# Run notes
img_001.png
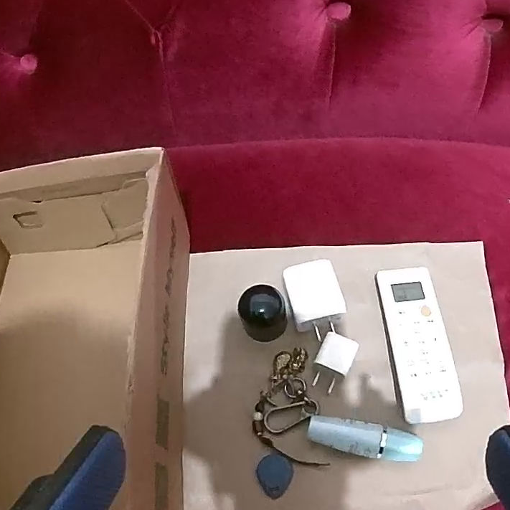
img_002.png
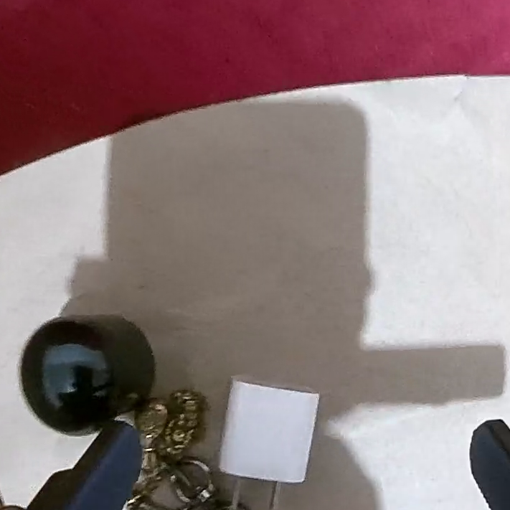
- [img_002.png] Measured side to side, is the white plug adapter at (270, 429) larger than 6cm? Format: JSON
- {"result": false}
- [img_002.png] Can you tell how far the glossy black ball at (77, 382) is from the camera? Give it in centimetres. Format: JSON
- {"result_cm": 11.2}
